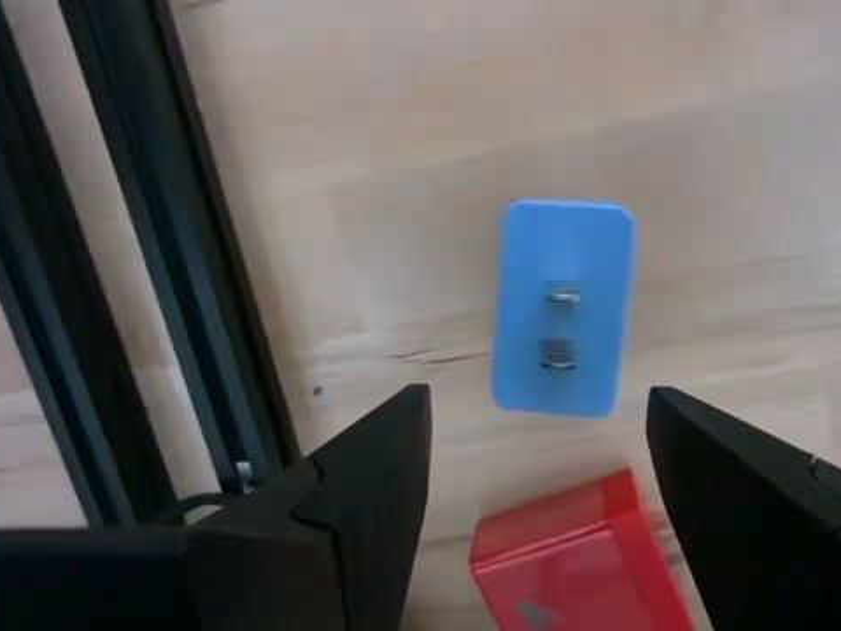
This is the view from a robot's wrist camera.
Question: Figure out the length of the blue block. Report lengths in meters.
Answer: 0.048m

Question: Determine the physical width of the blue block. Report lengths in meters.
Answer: 0.028m

